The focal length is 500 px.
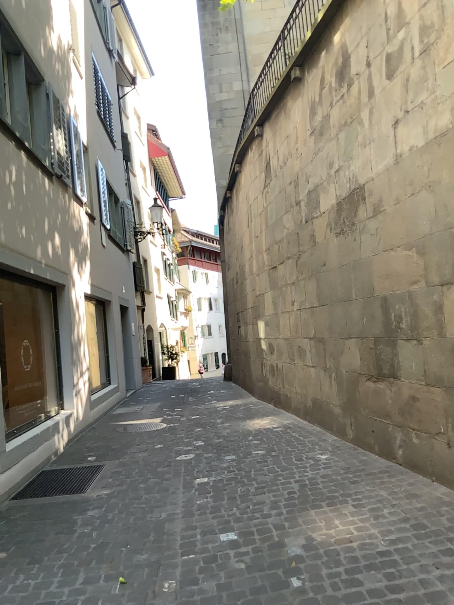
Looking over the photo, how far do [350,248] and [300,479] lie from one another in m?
2.14

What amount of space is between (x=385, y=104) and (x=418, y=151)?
0.63 meters

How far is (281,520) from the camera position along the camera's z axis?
126 inches

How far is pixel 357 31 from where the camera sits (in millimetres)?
4395

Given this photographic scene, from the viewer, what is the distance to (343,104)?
15.5 ft

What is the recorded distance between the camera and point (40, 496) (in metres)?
4.15

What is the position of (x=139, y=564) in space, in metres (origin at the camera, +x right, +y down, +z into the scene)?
(-0.50, 1.48, 2.83)

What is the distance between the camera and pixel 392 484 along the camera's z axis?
3.54m

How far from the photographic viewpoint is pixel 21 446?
469cm

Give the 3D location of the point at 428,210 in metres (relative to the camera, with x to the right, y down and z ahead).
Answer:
(1.38, -0.62, 3.47)

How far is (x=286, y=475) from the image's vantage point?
160 inches

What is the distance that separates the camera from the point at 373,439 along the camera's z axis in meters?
4.37

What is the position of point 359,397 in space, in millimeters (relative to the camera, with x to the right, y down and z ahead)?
(1209, 886, 4633)

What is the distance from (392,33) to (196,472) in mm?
3900

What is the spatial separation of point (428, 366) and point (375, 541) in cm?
133

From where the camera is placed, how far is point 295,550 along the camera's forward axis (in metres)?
2.77

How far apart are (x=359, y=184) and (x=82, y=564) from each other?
11.8ft

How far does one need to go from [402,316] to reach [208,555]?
2212 millimetres
